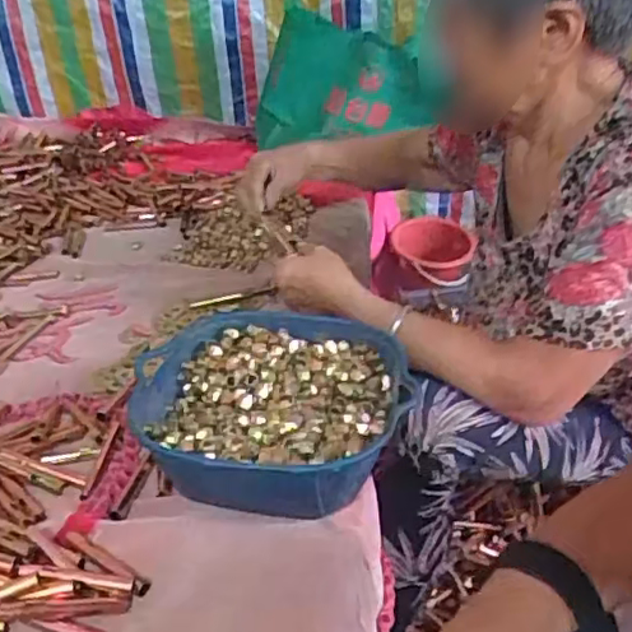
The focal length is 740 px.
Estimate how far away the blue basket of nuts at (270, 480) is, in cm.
65.6
